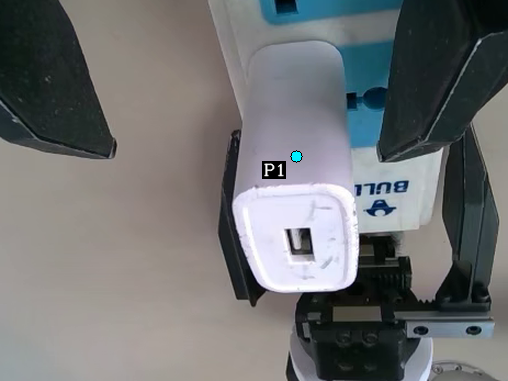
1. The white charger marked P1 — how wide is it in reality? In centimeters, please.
2.4
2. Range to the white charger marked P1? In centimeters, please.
9.0
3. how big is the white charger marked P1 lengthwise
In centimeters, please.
6.2
